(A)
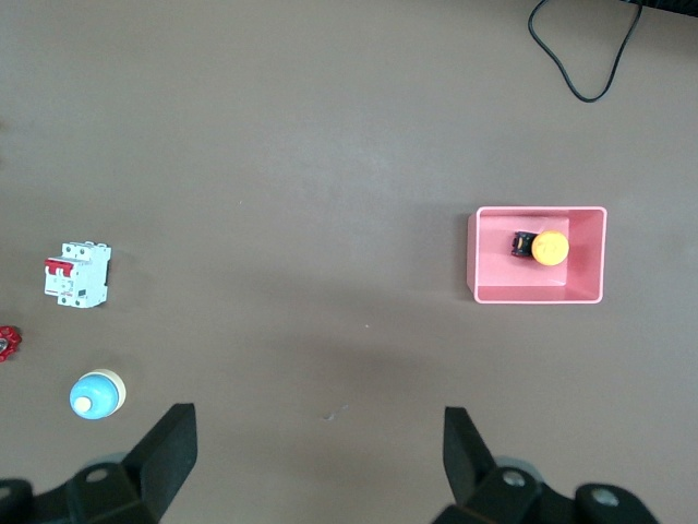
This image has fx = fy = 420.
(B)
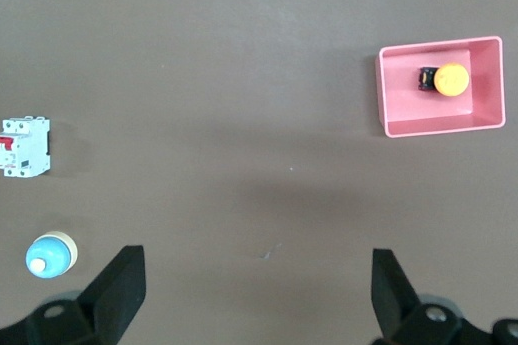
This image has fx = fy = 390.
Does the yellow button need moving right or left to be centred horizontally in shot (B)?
left
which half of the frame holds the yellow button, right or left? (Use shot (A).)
right
